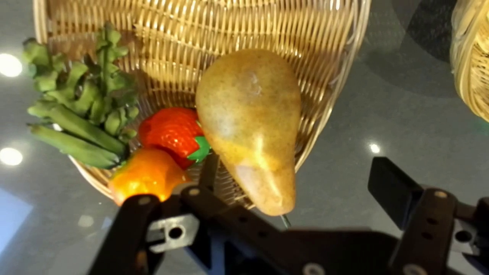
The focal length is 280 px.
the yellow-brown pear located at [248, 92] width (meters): 0.054
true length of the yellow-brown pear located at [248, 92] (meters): 0.086
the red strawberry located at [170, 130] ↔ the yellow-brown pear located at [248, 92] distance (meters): 0.061
